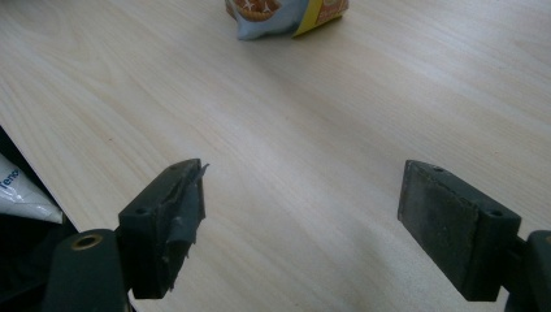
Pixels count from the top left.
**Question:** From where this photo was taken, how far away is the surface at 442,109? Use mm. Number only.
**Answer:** 157

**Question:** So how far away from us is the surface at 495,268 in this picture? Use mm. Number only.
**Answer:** 67

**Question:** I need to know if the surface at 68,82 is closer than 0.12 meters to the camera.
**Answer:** No

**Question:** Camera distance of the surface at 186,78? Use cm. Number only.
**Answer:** 18.3

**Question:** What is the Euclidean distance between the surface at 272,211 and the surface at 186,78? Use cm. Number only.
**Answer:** 10.5

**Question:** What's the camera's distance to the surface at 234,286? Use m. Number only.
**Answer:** 0.122

